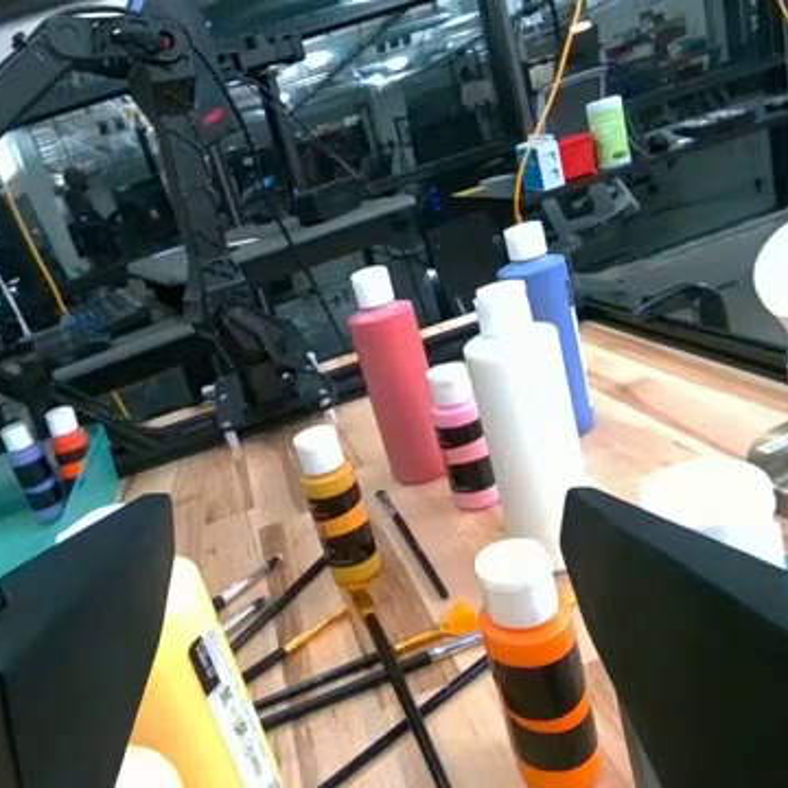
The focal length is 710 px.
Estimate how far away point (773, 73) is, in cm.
325.6
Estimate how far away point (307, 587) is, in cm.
46.0
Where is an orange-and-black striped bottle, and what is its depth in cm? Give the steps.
Pixel: (526, 616)
Edge pixels: (494, 674), (579, 655)
Size in pixels = √((579 − 494)² + (674 − 655)²) = 87 px
True size ≈ 3.1 cm
Distance from the camera = focal length × true size / size in pixels = 710 × 3.1 / 87 = 25.3 cm
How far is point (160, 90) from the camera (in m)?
0.674
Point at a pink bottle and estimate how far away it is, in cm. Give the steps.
Pixel: (384, 331)
Edge pixels: (367, 267), (426, 481)
Size in pixels = √((426 − 367)² + (481 − 267)²) = 222 px
True size ≈ 16.9 cm
Distance from the camera = focal length × true size / size in pixels = 710 × 16.9 / 222 = 54.0 cm
